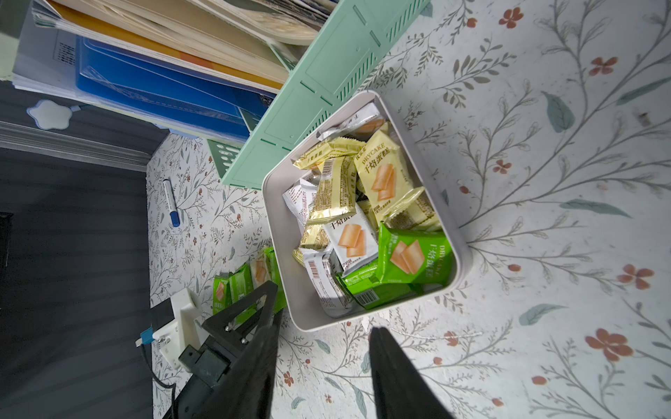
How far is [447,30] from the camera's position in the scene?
24.5 centimetres

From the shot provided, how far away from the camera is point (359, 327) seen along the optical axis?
0.275 metres

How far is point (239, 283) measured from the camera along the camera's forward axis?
0.399 m

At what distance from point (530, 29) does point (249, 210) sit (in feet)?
1.364

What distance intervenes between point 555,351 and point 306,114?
0.313 metres

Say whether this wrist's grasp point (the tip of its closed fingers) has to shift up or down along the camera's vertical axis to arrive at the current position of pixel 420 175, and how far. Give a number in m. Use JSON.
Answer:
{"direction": "up", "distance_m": 0.073}

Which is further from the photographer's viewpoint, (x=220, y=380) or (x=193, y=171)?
(x=193, y=171)

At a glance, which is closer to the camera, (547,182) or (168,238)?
(547,182)

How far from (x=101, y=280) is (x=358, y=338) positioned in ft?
2.427

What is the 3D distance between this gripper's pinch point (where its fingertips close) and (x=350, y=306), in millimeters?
180

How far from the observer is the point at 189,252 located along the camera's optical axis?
558 mm

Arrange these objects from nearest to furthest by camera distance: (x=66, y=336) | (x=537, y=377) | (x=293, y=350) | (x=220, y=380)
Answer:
(x=537, y=377) < (x=220, y=380) < (x=293, y=350) < (x=66, y=336)

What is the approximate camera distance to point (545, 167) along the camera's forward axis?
0.189 meters

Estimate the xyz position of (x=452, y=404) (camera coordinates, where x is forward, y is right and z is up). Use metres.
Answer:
(0.214, 0.116, -0.169)

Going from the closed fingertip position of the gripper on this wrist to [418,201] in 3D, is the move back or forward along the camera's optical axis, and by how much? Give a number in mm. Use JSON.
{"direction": "forward", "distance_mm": 114}

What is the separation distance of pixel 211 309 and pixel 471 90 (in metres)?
0.540

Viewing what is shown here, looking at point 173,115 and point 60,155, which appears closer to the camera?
point 173,115

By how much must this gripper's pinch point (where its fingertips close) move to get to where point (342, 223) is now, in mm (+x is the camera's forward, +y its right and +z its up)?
(153, 18, 33)

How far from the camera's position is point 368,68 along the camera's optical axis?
29.0cm

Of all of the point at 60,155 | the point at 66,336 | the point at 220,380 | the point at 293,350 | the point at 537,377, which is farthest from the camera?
the point at 60,155

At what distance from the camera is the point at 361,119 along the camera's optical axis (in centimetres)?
23.9

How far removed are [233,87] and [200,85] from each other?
4.5 centimetres

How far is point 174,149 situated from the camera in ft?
2.202

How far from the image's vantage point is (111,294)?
64.0cm

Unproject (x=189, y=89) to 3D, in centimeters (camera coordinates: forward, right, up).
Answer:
(25.7, -14.8, 11.8)

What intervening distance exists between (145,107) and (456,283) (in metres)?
0.324

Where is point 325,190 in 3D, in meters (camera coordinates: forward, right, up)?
(0.244, 0.000, 0.015)
